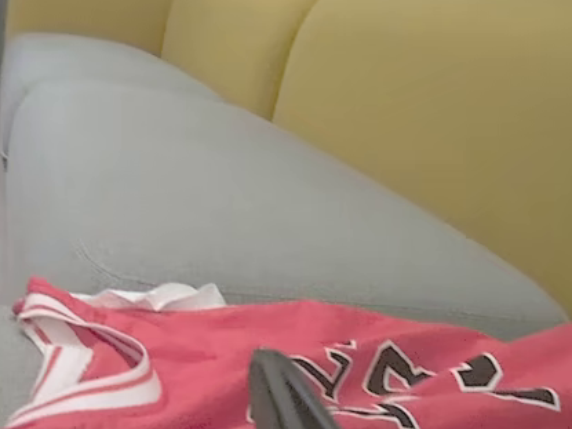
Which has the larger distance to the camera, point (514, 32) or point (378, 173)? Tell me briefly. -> Point (378, 173), I'd say.
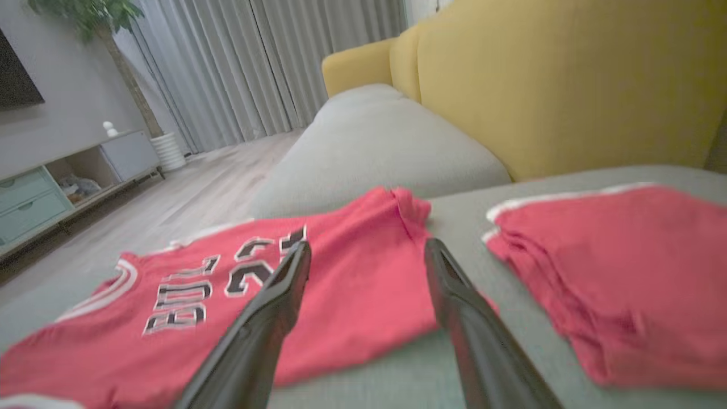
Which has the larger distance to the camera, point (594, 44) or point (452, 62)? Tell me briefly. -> Point (452, 62), I'd say.
